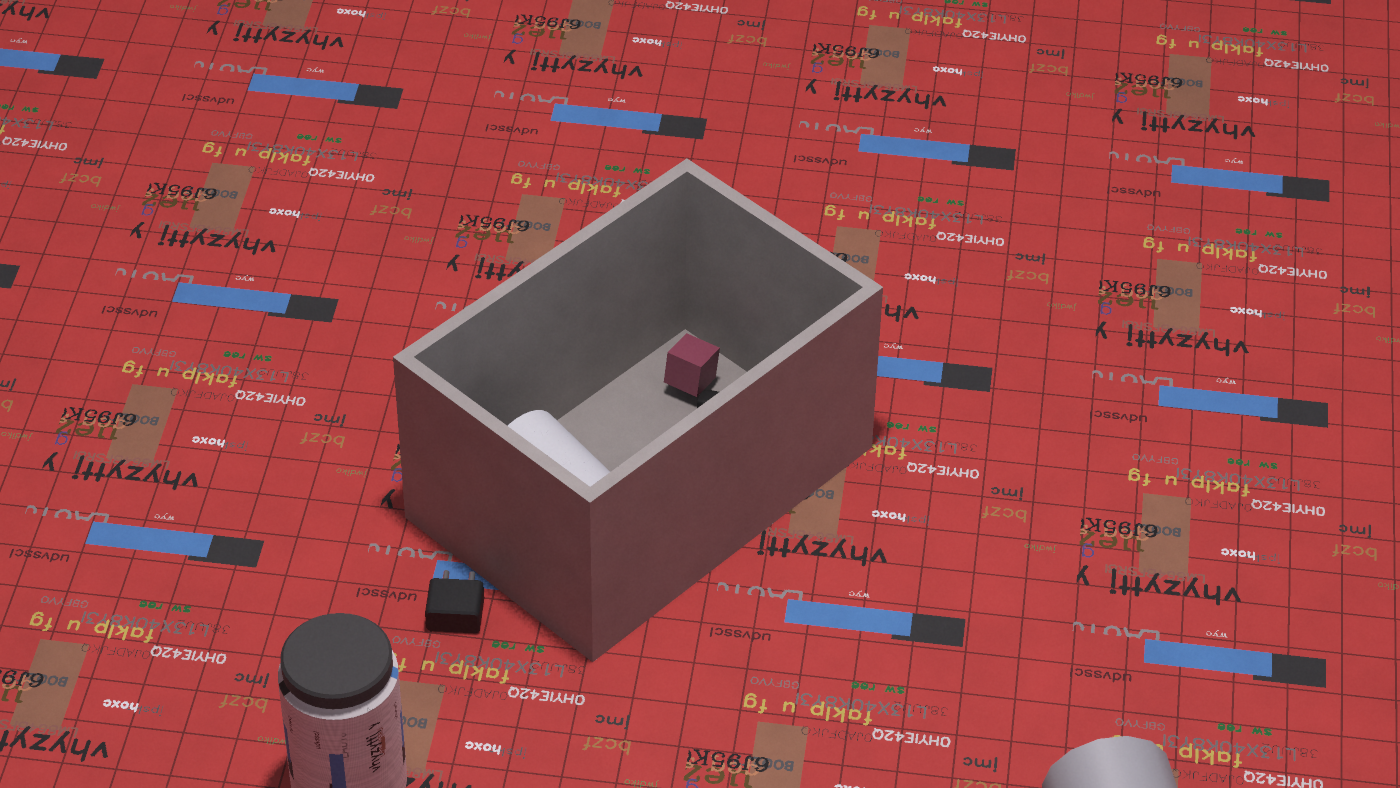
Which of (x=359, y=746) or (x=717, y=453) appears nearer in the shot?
(x=359, y=746)

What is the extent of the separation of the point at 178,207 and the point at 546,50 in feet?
1.178

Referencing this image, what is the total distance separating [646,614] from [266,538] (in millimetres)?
294

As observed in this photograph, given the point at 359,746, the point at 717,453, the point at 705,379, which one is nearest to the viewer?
the point at 359,746

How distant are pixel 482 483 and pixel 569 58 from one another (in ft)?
1.996

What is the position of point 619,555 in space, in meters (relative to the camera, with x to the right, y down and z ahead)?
(-0.057, 0.114, 2.343)

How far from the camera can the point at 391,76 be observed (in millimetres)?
2847

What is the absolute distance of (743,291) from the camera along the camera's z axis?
2.543m

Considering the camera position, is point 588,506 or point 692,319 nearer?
point 588,506

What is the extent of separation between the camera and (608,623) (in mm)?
2383

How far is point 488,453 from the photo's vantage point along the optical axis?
7.686 feet

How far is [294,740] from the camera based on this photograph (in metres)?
2.238

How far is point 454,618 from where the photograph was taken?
2400mm

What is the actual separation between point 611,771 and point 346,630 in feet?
0.743

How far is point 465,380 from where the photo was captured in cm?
243.6

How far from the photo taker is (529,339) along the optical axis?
247.1 cm

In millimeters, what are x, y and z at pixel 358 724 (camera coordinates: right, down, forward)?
(-227, 219, 2210)

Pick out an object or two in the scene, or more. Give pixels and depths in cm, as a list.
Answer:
- block [691, 364]: 254.5 cm
- plug [454, 604]: 240.1 cm
